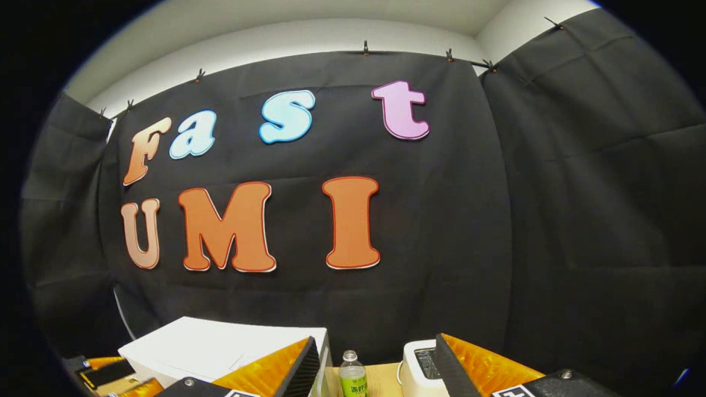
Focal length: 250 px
How much more depth does the spot at pixel (486, 157) have than the spot at pixel (259, 290)? Answer in a sentence.
From the camera, the spot at pixel (486, 157) is more distant than the spot at pixel (259, 290) by 0.110 meters.
Compute the depth of the spot at pixel (219, 223) in camera coordinates. Answer in a sentence.
In camera coordinates, the spot at pixel (219, 223) has a depth of 0.666 meters.
Give me the depth of the spot at pixel (335, 270). Answer in a sentence.
The spot at pixel (335, 270) is at a depth of 0.647 meters.
Tell me the distance between the camera and the spot at pixel (477, 321). Answer in a sentence.
Measured from the camera, the spot at pixel (477, 321) is 0.619 meters away.
How much distance lies between the spot at pixel (219, 223) and the spot at pixel (486, 157), point to point? Answer in a sentence.
distance from the spot at pixel (219, 223) to the spot at pixel (486, 157) is roughly 0.906 meters
How much distance lies between the spot at pixel (335, 270) and the spot at pixel (259, 290), point to point? Answer in a sentence.
Measured in 3D, the distance from the spot at pixel (335, 270) to the spot at pixel (259, 290) is 0.243 meters.
I'd like to know the distance between the spot at pixel (507, 192) and the spot at pixel (419, 191). Answer in a sentence.
The segment joining the spot at pixel (507, 192) and the spot at pixel (419, 191) has a length of 0.331 meters.
How far off is the spot at pixel (507, 192) from whoever took this picture? Answer in a sentence.
The camera depth at the spot at pixel (507, 192) is 0.714 meters.
